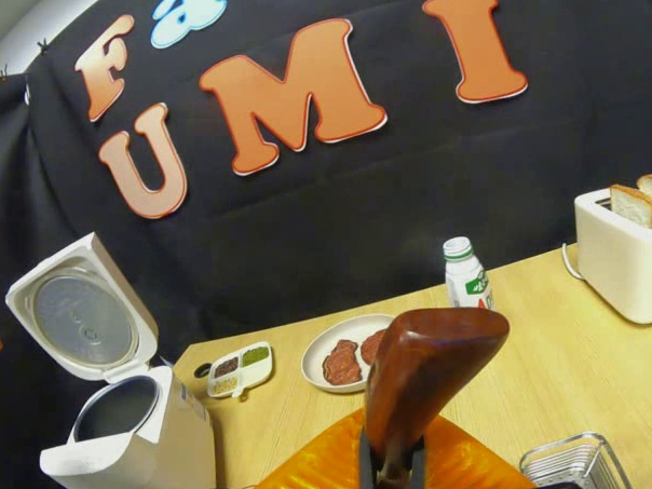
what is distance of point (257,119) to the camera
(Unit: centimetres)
I'd estimate 70.1 cm.

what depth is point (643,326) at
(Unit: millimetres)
Depth: 308 mm.

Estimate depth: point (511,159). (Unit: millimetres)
About 618 mm from the camera.

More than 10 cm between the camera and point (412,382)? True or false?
False

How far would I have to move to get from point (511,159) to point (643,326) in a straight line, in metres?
Best guess: 0.457 m.

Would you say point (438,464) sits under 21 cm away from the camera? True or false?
True

